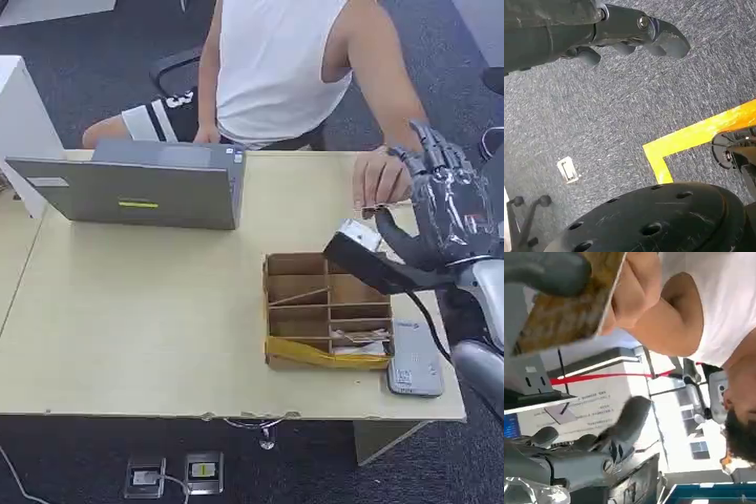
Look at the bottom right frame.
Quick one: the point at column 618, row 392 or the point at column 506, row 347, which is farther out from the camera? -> the point at column 618, row 392
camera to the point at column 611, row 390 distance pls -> 5.6 m
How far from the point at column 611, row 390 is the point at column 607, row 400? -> 0.2 m
